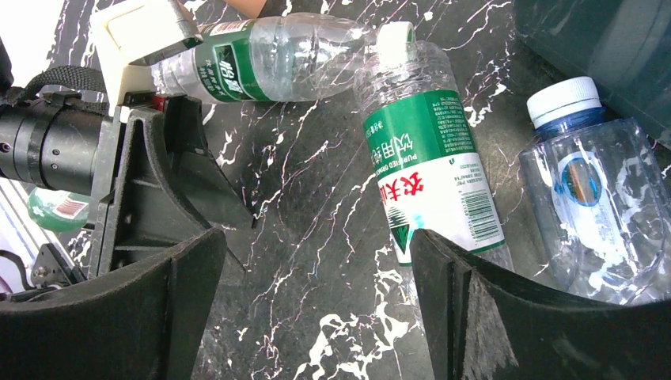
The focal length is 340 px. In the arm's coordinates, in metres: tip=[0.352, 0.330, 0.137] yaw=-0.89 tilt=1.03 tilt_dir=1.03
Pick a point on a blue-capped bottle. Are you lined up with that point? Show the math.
Blue-capped bottle: at (590, 169)
Where the gripper would land if it went straight down: (402, 224)
Gap right in the picture ≈ 0.111 m
Gap up in the picture ≈ 0.030 m
Picture right, in the arm's axes = (cos(yaw), sin(yaw)) = (cos(-0.89), sin(-0.89)) = (0.629, -0.777)
Picture up, in the arm's axes = (-sin(yaw), cos(yaw)) = (0.777, 0.629)
Move = gap right * picture right + gap up * picture up = 0.111 * (0.629, -0.777) + 0.030 * (0.777, 0.629) = (0.093, -0.067) m
Target = tip + move = (0.352, 0.330) + (0.093, -0.067) = (0.445, 0.263) m
Distance to move = sqrt(0.093^2 + (-0.067)^2) = 0.115 m
Lined up (within 0.02 m)? 0.115 >= 0.02, so no
